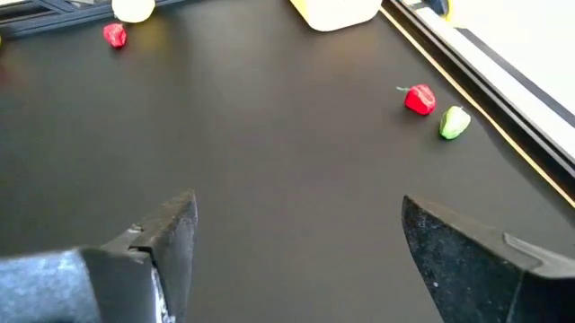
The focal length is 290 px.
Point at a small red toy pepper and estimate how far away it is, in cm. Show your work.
Position in the image: (114, 31)
Endpoints: (115, 23), (115, 47)
Apparent size = 47 − 23 = 24 px
Real size ≈ 3.7 cm
Depth = focal length × real size / apparent size = 290 × 3.7 / 24 = 44.7 cm
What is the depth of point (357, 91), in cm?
38.8
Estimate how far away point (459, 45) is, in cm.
41.4
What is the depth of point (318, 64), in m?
0.418
